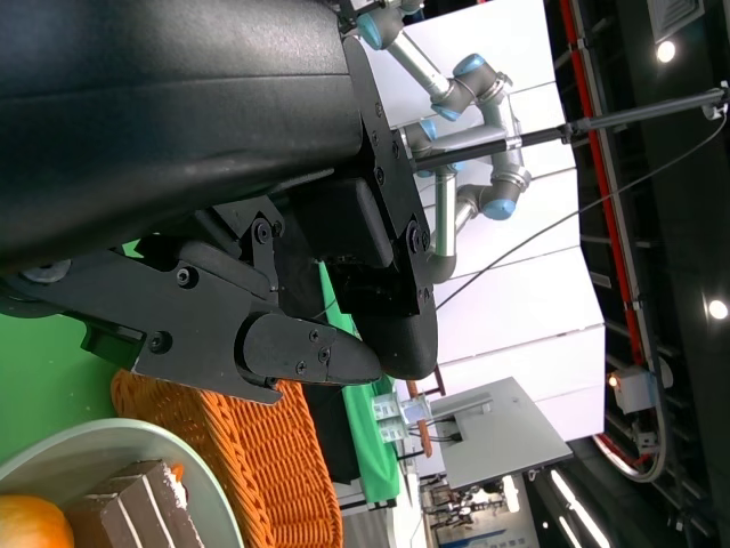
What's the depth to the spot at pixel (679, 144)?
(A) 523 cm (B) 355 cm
B

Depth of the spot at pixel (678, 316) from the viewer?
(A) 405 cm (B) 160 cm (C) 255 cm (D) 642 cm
A

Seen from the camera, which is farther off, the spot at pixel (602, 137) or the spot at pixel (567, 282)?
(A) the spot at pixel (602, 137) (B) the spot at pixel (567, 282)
A

